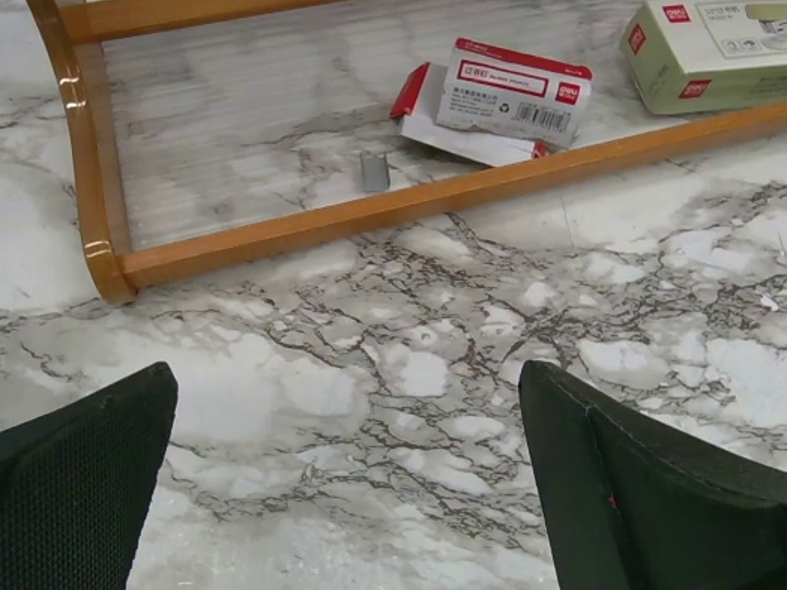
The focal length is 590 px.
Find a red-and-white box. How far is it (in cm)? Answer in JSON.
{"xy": [506, 92], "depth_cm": 28.0}
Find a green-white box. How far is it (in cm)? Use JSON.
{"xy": [742, 50], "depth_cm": 30.3}
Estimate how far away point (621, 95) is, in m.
0.338
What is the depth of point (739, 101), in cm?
31.8
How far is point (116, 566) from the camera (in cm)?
11.3
